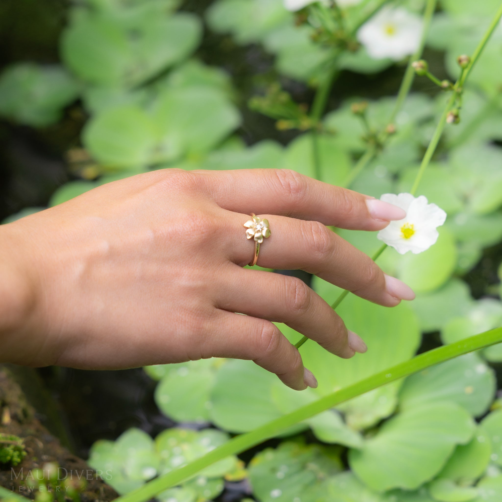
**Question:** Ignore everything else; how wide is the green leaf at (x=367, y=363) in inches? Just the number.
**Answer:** 2.5

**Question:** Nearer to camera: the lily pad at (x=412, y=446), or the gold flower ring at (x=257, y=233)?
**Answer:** gold flower ring

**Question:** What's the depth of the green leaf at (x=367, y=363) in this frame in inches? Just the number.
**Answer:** 15.3

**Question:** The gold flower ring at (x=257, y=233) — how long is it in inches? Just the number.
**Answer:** 0.8

